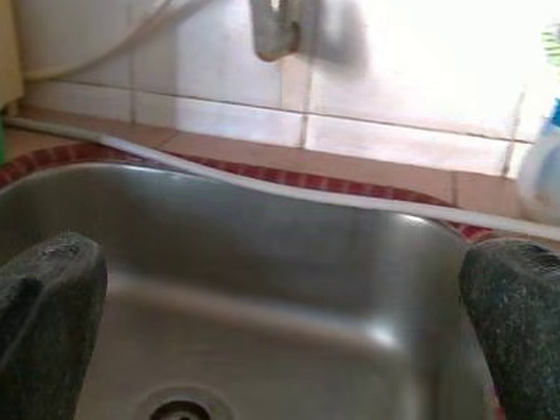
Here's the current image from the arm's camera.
What distance is the spot at pixel column 520, row 187 from the camera at in inches? Digits only.

16.6

Distance of the spot at pixel column 538, row 87 from the lens in inches? Digits only.

19.1

Estimate how far from the lens the spot at pixel column 531, row 32 is. (in inches) Digits only.

18.5

The spot at pixel column 409, row 257 is how far from the spot at pixel column 493, row 221 in inches? Digits only.

2.7

Which of these is closer to the viewer: the spot at pixel column 493, row 221 or the spot at pixel column 97, row 141?

spot at pixel column 493, row 221

Could you estimate how far the spot at pixel column 415, row 57 is from the camera in inches? Digits only.

19.6

